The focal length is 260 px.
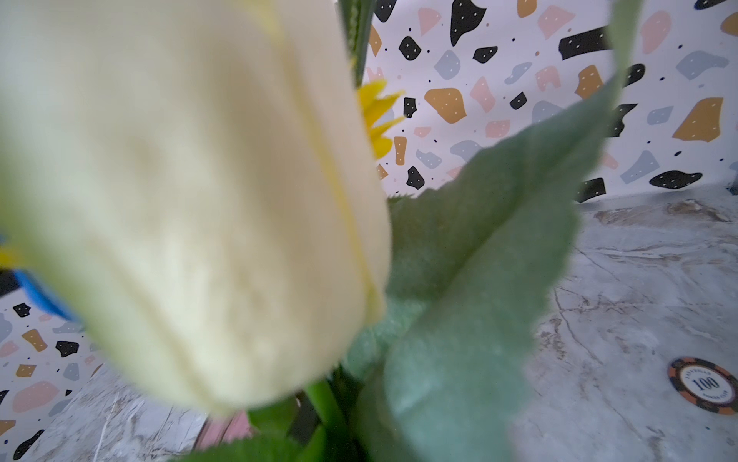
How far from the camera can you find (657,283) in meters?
0.273

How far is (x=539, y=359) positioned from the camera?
0.881ft

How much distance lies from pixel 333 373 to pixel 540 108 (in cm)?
40.5

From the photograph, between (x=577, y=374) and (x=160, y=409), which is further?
(x=160, y=409)

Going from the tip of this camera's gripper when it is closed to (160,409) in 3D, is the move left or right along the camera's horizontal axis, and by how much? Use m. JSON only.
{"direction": "left", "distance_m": 0.339}

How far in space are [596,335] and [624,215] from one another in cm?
17.7

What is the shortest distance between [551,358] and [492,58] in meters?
0.332

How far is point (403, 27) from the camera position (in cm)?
33.4

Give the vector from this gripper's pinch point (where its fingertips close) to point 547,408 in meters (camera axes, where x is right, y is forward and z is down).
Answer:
(0.171, 0.144, 0.105)

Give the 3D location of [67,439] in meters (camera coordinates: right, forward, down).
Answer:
(-0.543, 0.472, 0.360)

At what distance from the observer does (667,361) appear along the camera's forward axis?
230mm

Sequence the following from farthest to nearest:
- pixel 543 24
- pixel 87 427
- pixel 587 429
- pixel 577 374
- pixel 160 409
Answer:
pixel 87 427, pixel 160 409, pixel 543 24, pixel 577 374, pixel 587 429

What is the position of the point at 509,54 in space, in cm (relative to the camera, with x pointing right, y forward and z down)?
(18.1, 31.9, -20.1)

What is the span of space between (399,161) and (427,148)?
5.4 centimetres

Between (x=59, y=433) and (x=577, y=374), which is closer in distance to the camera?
(x=577, y=374)

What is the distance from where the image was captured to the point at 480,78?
34.3cm

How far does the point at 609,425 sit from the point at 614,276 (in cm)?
15.3

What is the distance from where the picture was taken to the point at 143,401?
458mm

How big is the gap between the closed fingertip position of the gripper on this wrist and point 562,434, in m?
0.245

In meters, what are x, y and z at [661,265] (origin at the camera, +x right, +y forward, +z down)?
(0.328, 0.283, 0.038)

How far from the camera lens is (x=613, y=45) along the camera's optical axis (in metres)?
0.277

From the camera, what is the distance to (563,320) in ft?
0.934

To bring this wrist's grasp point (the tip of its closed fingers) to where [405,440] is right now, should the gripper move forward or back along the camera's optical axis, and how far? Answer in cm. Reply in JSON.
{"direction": "back", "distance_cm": 2.1}

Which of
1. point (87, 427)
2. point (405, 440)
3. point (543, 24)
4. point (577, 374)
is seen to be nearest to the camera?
point (405, 440)

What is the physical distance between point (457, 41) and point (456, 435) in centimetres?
38.5

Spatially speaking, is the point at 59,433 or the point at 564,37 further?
the point at 59,433

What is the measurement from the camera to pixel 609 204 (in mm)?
364
